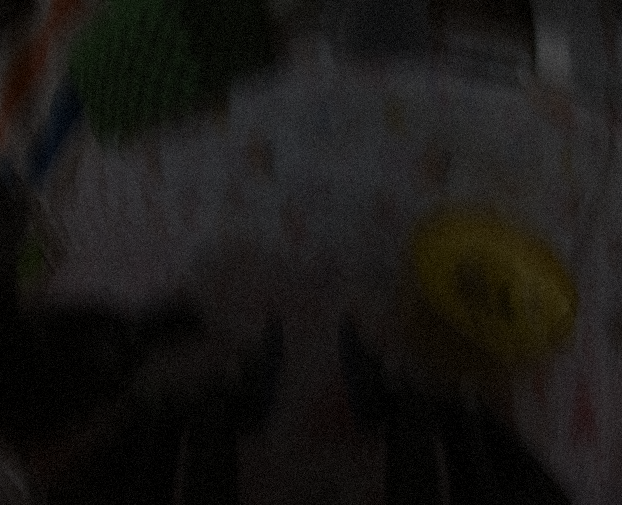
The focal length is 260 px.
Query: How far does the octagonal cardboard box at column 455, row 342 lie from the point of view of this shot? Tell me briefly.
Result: It's 103 mm away.
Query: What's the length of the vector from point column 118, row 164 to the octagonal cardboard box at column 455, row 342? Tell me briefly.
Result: I'd say 366 mm.
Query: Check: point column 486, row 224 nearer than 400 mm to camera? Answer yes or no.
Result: yes
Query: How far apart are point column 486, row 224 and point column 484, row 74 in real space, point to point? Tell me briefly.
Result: Close to 110 mm.
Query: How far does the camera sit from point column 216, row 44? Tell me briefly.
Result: Its depth is about 140 mm.
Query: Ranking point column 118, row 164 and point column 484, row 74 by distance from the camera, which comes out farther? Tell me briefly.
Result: Looks like point column 118, row 164.
